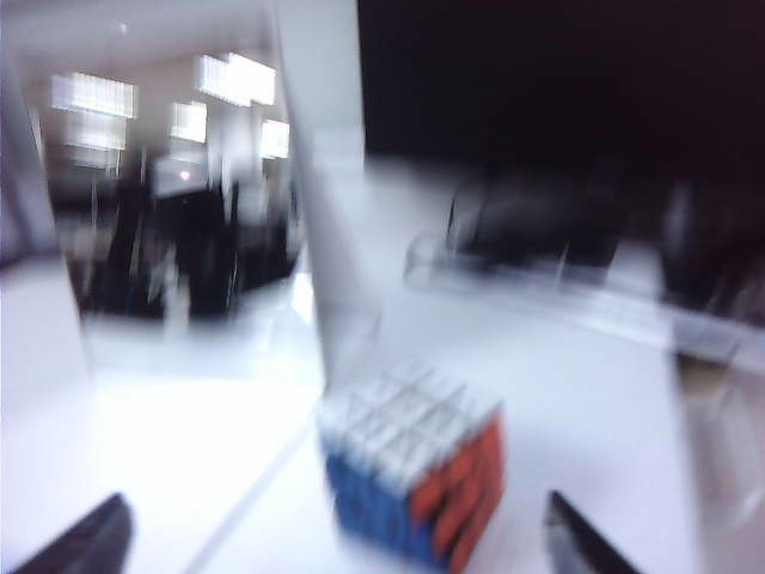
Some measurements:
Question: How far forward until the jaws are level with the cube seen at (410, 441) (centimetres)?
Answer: 8.4 centimetres

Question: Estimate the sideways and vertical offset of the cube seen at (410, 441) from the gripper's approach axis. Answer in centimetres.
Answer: 1.5 centimetres right / 7.8 centimetres down

